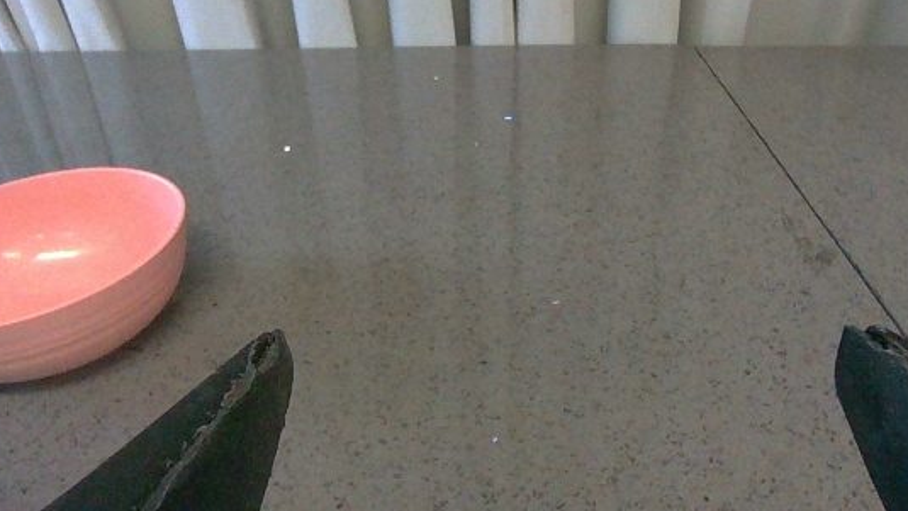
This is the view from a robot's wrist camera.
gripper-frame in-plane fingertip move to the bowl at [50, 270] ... Left by 23.7 centimeters and down by 13.9 centimeters.
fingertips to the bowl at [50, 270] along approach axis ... 20.4 centimeters.
